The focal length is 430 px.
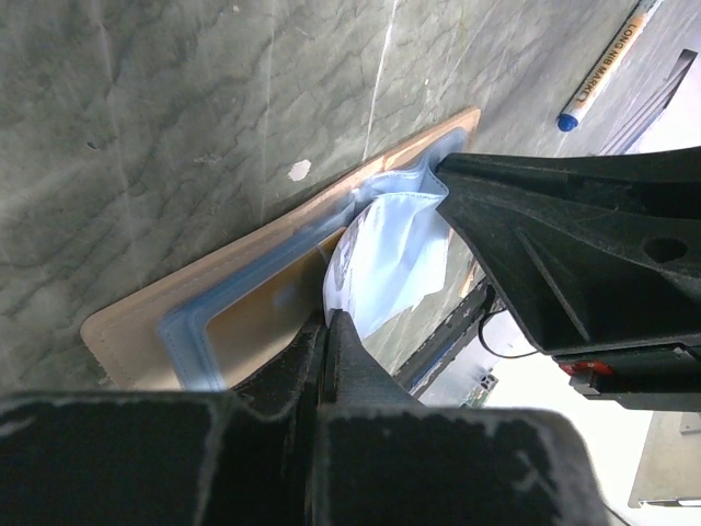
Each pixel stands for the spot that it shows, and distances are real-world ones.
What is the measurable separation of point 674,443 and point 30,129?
93.4cm

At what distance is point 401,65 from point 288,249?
6.4 centimetres

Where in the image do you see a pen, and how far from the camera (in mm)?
(602, 66), 250 mm

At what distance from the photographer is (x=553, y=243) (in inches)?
5.53

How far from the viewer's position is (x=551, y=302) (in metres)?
0.159

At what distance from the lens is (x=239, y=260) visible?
120 mm

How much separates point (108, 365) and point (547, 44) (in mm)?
211

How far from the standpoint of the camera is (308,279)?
14.8cm

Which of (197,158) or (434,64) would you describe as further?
(434,64)

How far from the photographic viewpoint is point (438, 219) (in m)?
0.190

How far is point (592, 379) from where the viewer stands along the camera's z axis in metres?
0.152

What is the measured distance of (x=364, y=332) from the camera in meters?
0.192

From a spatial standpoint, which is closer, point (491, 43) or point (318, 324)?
point (318, 324)

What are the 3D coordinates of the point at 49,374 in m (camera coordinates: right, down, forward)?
(-0.069, 0.025, 0.097)

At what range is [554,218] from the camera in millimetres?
130

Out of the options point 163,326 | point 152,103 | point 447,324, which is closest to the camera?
point 152,103

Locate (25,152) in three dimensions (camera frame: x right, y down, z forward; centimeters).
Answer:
(-5.3, -1.9, 7.0)

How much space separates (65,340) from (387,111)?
0.350 ft
